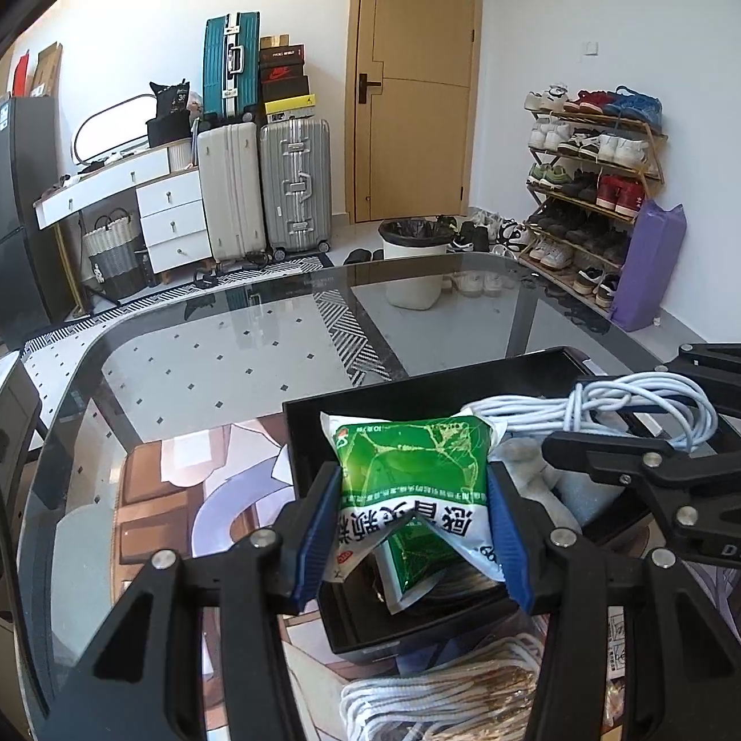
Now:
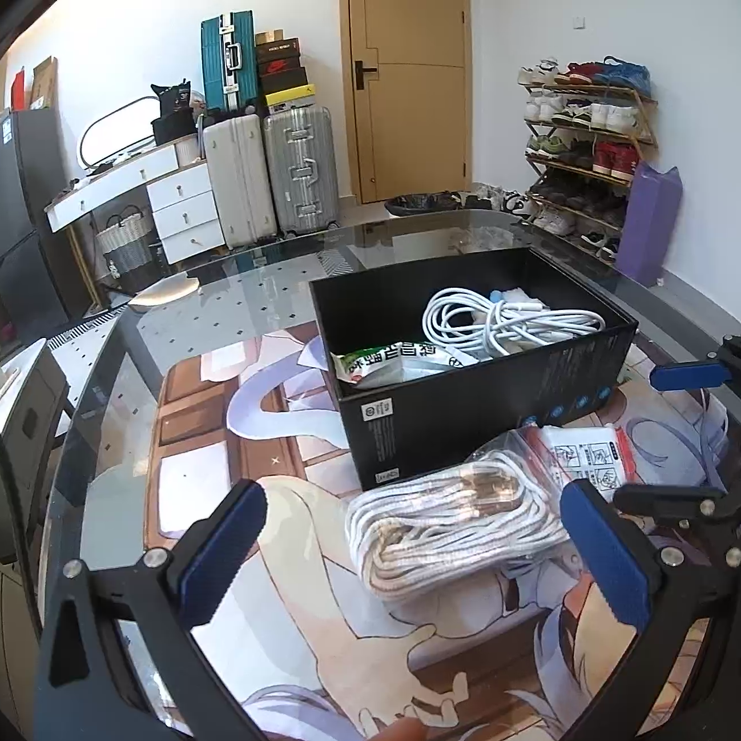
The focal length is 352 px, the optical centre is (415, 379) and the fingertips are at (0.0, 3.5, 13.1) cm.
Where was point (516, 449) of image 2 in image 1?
[533, 632]
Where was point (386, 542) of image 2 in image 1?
[388, 738]
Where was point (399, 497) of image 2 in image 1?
[401, 697]
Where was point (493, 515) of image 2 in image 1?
[507, 711]
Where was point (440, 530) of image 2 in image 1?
[448, 726]
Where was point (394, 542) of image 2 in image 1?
[397, 738]
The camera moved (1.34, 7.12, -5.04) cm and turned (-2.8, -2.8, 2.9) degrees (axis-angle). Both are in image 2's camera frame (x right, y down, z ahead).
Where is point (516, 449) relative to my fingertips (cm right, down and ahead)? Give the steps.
In image 1: (533, 632)
Lens distortion: too large to triangulate
Estimated depth ~ 17.5 cm
Right of the camera ~ 5.3 cm
Down from the camera ~ 3.6 cm
From the fingertips = (right, down, depth) - fingertips = (5.3, 3.6, 17.5) - (0.0, 3.5, 13.1) = (5.3, 0.1, 4.4) cm
Between the fingers? no
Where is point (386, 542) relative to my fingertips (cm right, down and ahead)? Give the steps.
In image 1: (388, 738)
Lens distortion: too large to triangulate
Estimated depth ~ 14.3 cm
Right of the camera ~ -1.3 cm
Down from the camera ~ 7.2 cm
From the fingertips = (right, down, depth) - fingertips = (-1.3, 7.2, 14.3) - (0.0, 3.5, 13.1) = (-1.3, 3.7, 1.2) cm
Between the fingers? no
